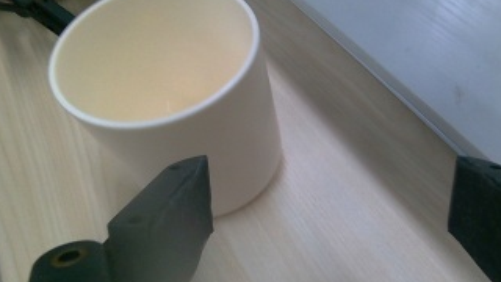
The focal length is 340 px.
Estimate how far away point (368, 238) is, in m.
0.18
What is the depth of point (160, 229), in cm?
6.7
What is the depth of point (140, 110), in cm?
18.4
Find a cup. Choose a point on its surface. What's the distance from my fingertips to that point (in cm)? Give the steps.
Where the fingertips would meet: pixel (326, 174), depth ≈ 11.2 cm
Cup: pixel (158, 75), depth ≈ 18.6 cm
Forward = object depth − fingertip depth = 18.6 − 11.2 = 7.4 cm
Right of the fingertips ≈ -8.6 cm
Down from the fingertips ≈ -5.0 cm
Total distance = √(forward² + right² + down²) = √(7.4² + (-8.6)² + (-5.0)²) = 12.4 cm
